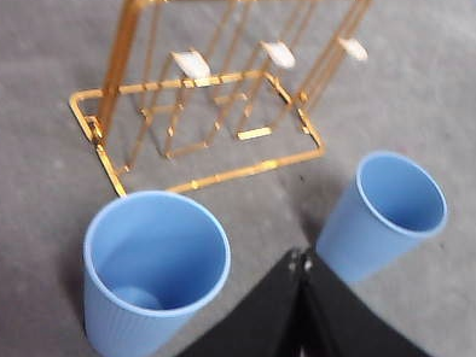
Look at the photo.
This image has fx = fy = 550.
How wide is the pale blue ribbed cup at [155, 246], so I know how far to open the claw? Approx. 8.0 centimeters.
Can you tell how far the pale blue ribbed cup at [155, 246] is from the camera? Approx. 37.8 centimeters.
